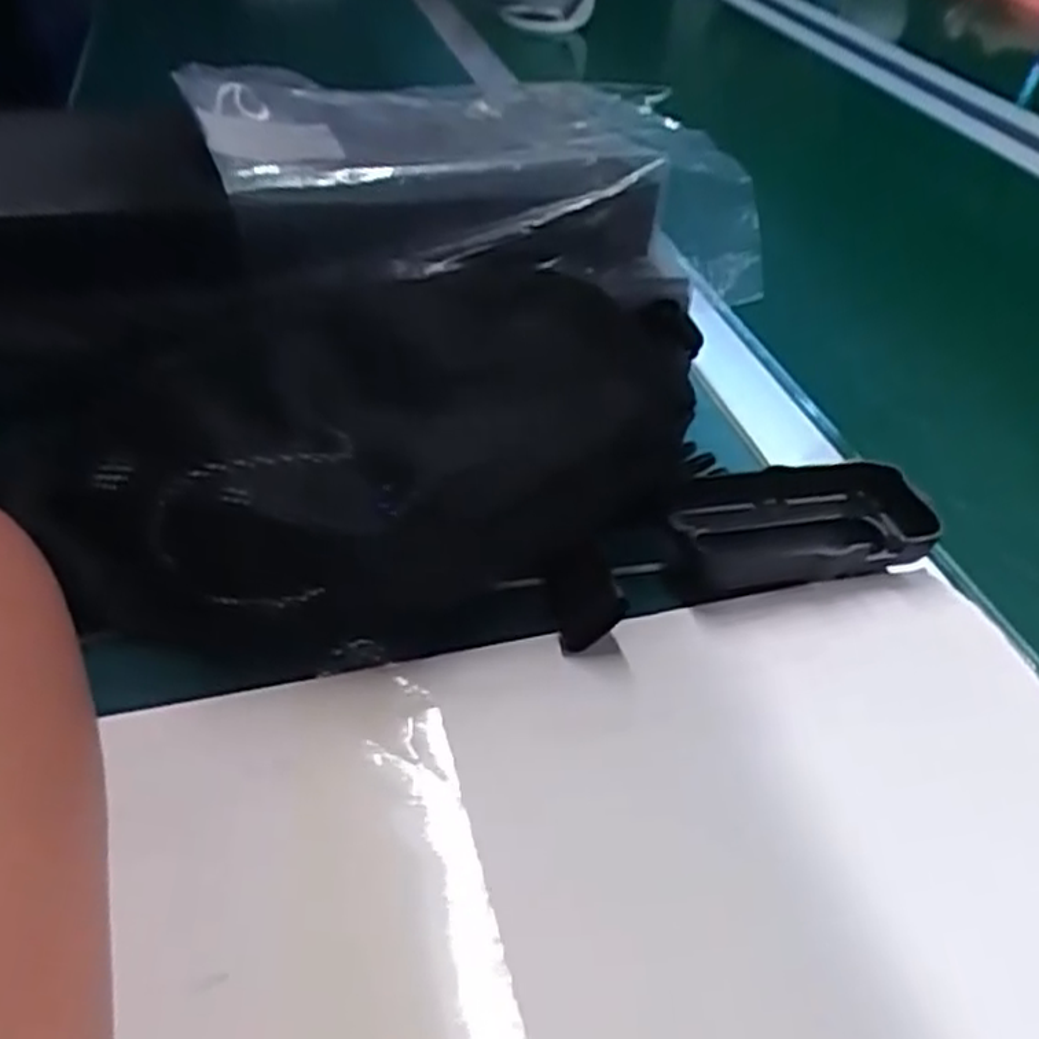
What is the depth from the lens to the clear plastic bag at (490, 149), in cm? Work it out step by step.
Opposite edges: (204, 138), (755, 201)
Real span across the line of sight ≈ 27.5 cm
Apparent span = √((755 - 204)² + (201 - 138)²) = 555 px
Focal length ≈ 930 px
Distance from the camera = focal length × real span / apparent span = 930 × 27.5 / 555 = 46.1 cm
